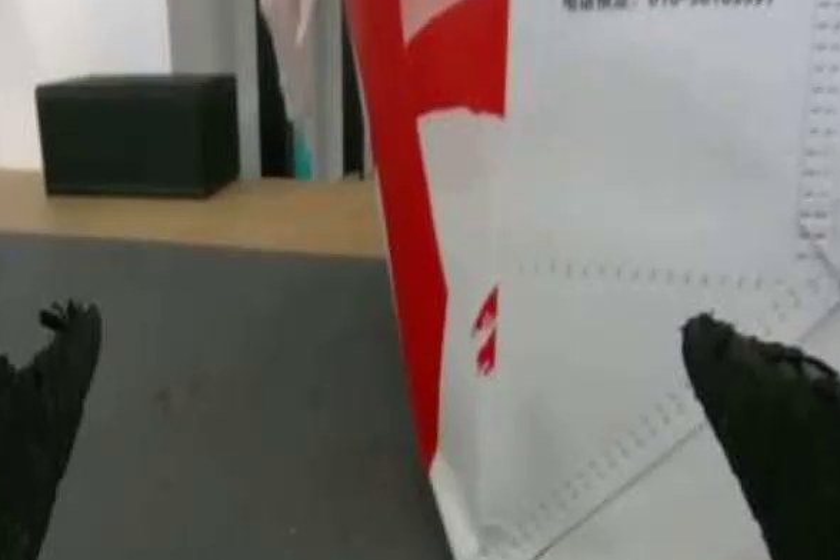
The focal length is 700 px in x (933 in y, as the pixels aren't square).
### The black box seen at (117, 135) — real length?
Around 22.6 centimetres long.

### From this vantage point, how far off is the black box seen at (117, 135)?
Maybe 78.3 centimetres.

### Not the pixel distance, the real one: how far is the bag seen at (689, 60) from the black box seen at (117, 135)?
Somewhere around 68.0 centimetres.

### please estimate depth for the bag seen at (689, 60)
About 21.0 centimetres from the camera.

